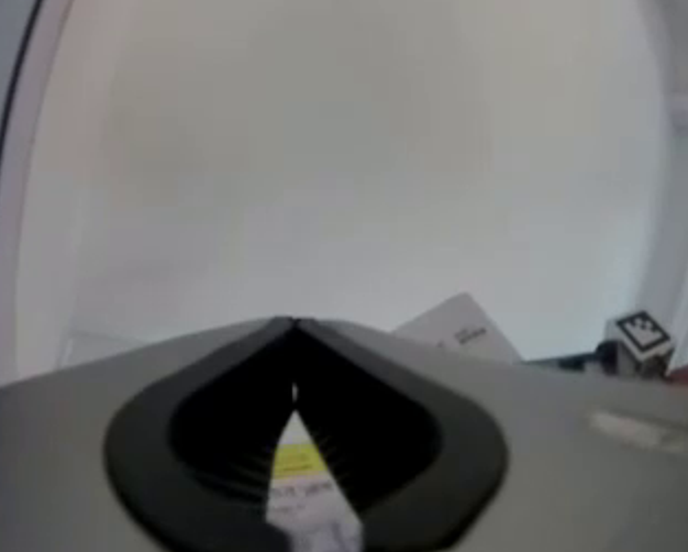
1. Let me know the depth of the surface at <440, 34>. (in millimeters) A rough figure will do.
534
2. depth of the surface at <537, 341> relative to the surface at <113, 75>, how much more
(in millimeters) A rough figure will do.
806
3. Camera-to-surface at <585, 236> range? (in millimeters) A rough figure will do.
1066
